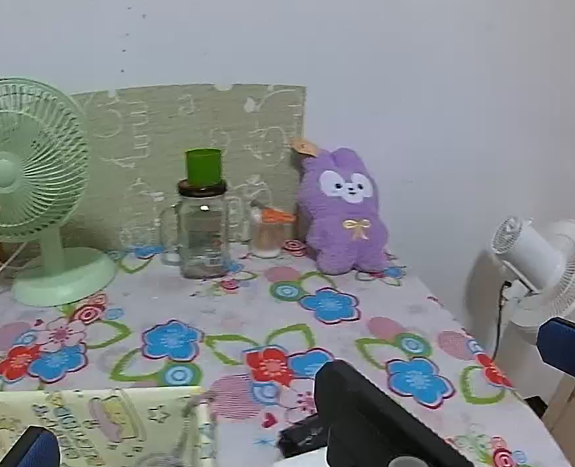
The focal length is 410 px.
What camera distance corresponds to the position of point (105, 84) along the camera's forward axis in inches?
23.51

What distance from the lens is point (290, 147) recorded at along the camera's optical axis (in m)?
0.719

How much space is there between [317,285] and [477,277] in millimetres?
543

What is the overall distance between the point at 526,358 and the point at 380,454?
4.504 feet

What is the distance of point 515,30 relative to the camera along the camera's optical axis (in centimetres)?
72.6

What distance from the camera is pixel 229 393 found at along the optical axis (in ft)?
1.252

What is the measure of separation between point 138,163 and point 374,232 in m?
0.408

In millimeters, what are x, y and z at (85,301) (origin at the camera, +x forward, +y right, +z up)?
(522, -286, -91)

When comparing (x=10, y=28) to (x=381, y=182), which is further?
(x=381, y=182)

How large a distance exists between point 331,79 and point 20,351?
0.648m

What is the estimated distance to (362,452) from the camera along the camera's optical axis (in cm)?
7.2

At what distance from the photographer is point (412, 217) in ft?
2.724

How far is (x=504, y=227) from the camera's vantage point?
0.778 meters

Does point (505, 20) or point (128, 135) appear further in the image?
point (505, 20)

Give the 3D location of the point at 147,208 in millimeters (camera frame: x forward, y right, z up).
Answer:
(691, -243, 50)

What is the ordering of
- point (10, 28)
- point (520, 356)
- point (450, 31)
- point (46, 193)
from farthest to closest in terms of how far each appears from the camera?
point (520, 356)
point (450, 31)
point (10, 28)
point (46, 193)

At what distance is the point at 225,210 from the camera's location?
0.583m
